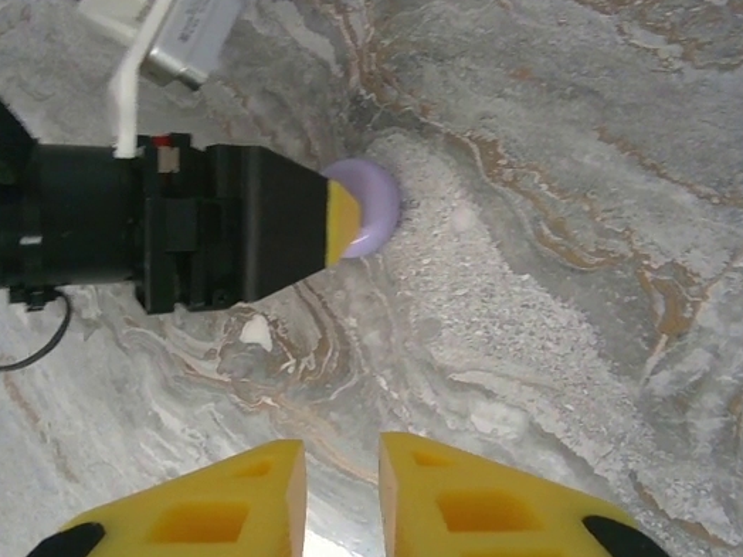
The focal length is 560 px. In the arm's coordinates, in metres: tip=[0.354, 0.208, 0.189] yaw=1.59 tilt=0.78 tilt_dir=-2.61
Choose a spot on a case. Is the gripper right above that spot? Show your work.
Case: pixel (372, 203)
Going straight down, the gripper lands at: (509, 402)
Gap right in the image ≈ -0.052 m
Gap up in the image ≈ 0.094 m
Image right, in the arm's axes = (cos(yaw), sin(yaw)) = (cos(1.59), sin(1.59)) = (-0.019, 1.000)
Image up, in the arm's axes = (-sin(yaw), cos(yaw)) = (-1.000, -0.019)
Move = gap right · image right + gap up · image up = -0.052 · (-0.019, 1.000) + 0.094 · (-1.000, -0.019) = (-0.093, -0.054) m
Goal = tip + move = (0.354, 0.208) + (-0.093, -0.054) = (0.261, 0.154) m
Length of the move = √((-0.093)² + (-0.054)²) = 0.108 m
Lined up (within 0.02 m)? 0.108 ≥ 0.02, so no
